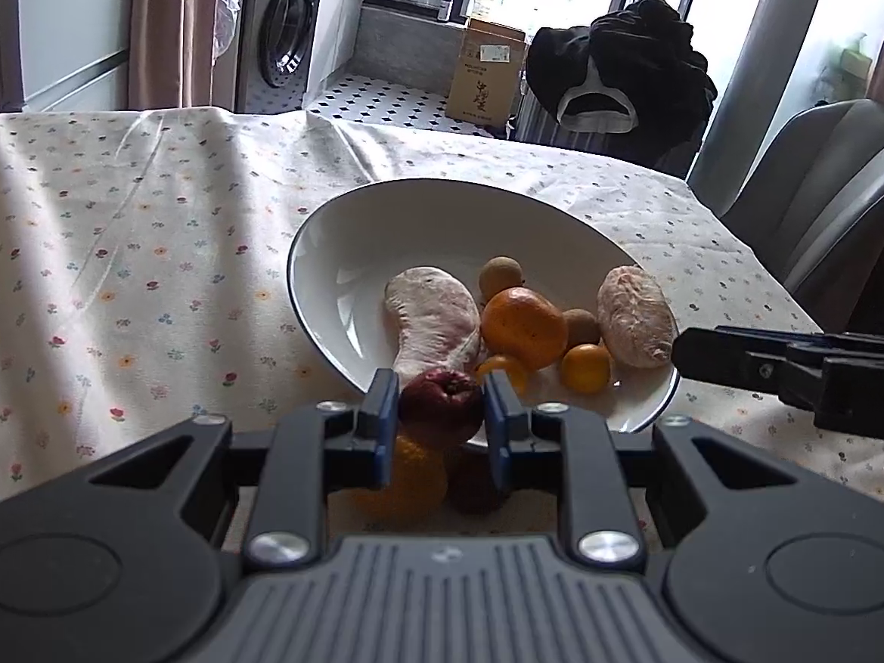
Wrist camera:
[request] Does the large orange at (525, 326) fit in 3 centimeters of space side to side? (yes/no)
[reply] no
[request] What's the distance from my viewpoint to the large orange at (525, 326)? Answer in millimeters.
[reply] I'd say 265 millimeters.
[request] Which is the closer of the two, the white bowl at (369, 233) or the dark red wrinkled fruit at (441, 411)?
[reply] The dark red wrinkled fruit, it seems.
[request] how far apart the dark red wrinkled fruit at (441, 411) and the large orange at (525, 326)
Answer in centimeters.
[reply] About 13.4 centimeters.
